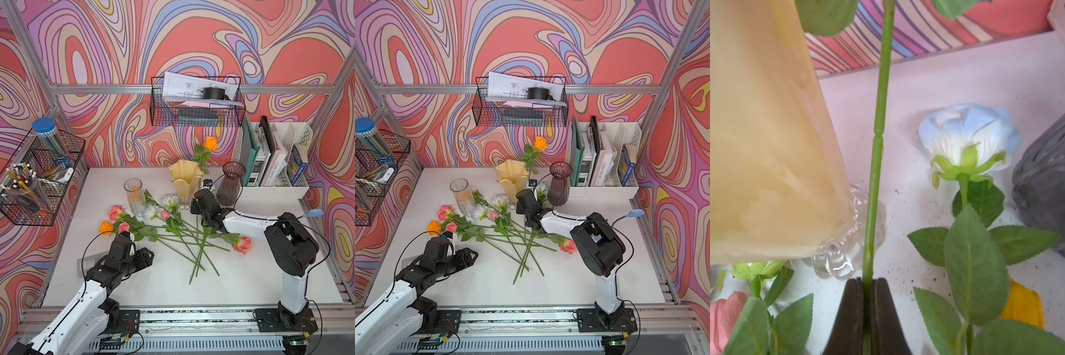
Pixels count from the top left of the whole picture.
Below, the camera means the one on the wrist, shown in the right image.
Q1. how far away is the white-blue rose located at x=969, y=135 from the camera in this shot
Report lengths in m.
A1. 0.167 meters

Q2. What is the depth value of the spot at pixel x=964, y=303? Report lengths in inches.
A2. 5.1 inches

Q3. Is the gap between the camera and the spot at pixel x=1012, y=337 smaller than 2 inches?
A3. no

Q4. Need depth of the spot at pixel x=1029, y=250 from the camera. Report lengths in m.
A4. 0.144 meters

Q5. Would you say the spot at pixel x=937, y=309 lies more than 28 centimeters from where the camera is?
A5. no

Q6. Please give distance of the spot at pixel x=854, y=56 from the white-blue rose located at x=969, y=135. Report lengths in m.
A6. 0.282 meters

